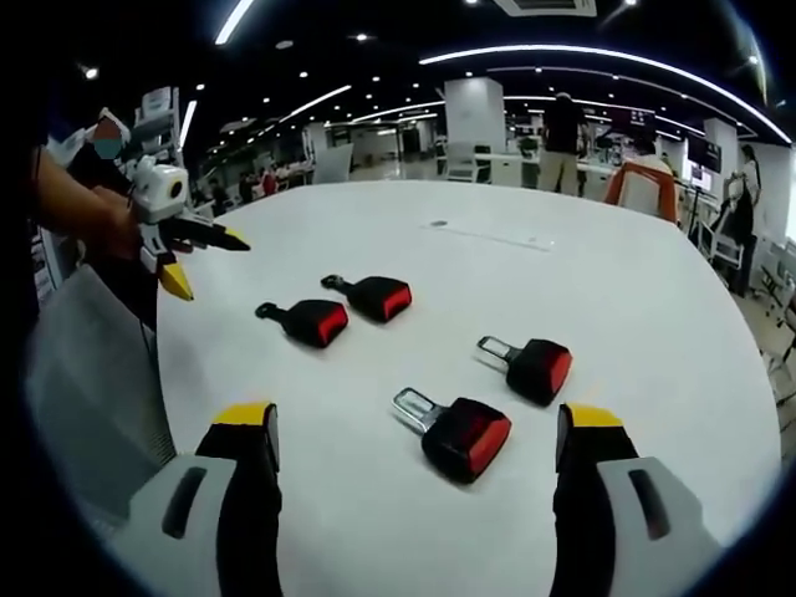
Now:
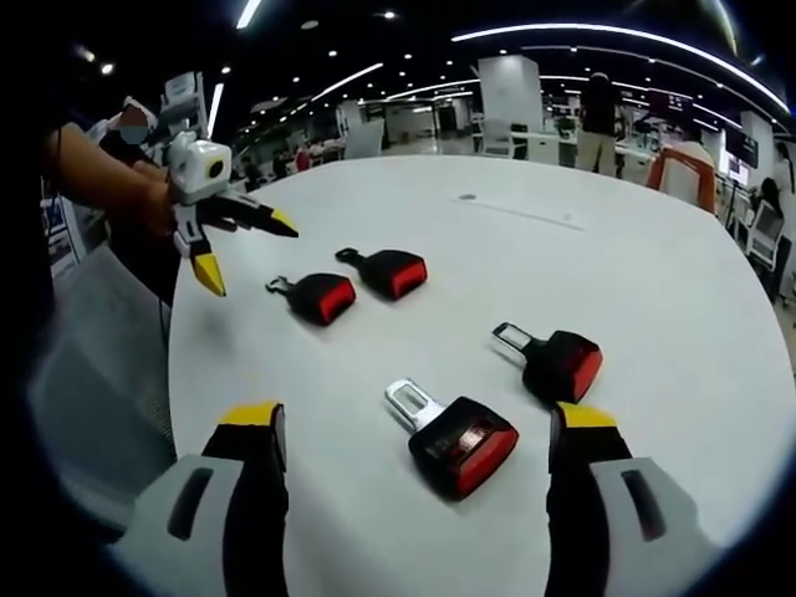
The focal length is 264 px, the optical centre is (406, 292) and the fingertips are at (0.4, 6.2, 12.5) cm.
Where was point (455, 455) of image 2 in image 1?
[465, 445]
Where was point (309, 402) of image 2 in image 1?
[319, 416]
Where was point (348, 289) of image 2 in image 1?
[342, 313]
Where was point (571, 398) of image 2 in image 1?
[550, 392]
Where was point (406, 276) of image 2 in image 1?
[394, 300]
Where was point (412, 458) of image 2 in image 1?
[424, 453]
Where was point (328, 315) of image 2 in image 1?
[326, 337]
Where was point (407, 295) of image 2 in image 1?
[395, 317]
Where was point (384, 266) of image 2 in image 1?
[373, 292]
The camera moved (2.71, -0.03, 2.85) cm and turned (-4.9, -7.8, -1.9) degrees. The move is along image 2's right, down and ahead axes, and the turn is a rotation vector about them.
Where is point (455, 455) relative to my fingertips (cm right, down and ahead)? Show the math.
In image 1: (465, 445)
Lens distortion: noticeable, but triangulation still works here
Corrected for the turn = (465, 445) rotated by (4.9, 7.8, 1.9) degrees = (496, 424)
Disparity in x = 496 - 455 = 41 px
Pixels from centre = 496 - 406 = 90 px
Depth = (focal length * move right - pixels from centre * move ahead) / disparity = (264 * 2.71 - 90 * 2.85) / 41 = (715.44 - 256.5) / 41 = 458.94 / 41 = 11.2 cm
Right of the camera ~ 2.5 cm
Down from the camera ~ 8.2 cm
From the fingertips = (right, down, depth) - fingertips = (2.5, 8.2, 11.2) - (0.4, 6.2, 12.5) = (2.1, 2.0, -1.3) cm
Between the fingers? no
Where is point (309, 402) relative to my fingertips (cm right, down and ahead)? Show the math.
In image 1: (319, 416)
Lens distortion: noticeable, but triangulation still works here
Corrected for the turn = (319, 416) rotated by (4.9, 7.8, 1.9) degrees = (356, 384)
Disparity in x = 356 - 309 = 47 px
Pixels from centre = 356 - 406 = -50 px
Depth = (focal length * move right - pixels from centre * move ahead) / disparity = (264 * 2.71 - (-50) * 2.85) / 47 = (715.44 - (-142.5)) / 47 = 857.94 / 47 = 18.3 cm
Right of the camera ~ -7.5 cm
Down from the camera ~ 8.5 cm
From the fingertips = (right, down, depth) - fingertips = (-7.5, 8.5, 18.3) - (0.4, 6.2, 12.5) = (-7.9, 2.3, 5.8) cm
Between the fingers? no
